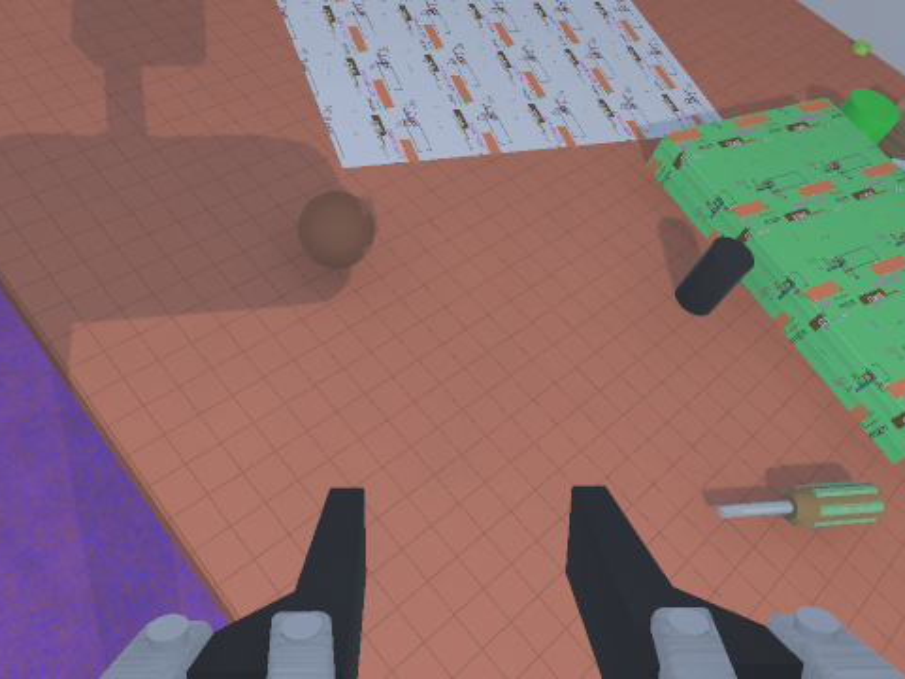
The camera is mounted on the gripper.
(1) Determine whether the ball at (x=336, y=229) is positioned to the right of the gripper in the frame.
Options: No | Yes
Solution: No
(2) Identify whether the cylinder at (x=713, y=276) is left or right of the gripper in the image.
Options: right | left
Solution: right
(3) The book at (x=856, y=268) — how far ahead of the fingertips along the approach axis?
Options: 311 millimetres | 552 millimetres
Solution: 311 millimetres
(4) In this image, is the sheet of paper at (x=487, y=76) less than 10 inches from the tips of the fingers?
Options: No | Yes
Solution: No
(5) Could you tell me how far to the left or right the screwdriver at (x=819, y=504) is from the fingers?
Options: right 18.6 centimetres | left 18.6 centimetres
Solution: right 18.6 centimetres
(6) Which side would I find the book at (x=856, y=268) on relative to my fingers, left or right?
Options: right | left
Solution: right
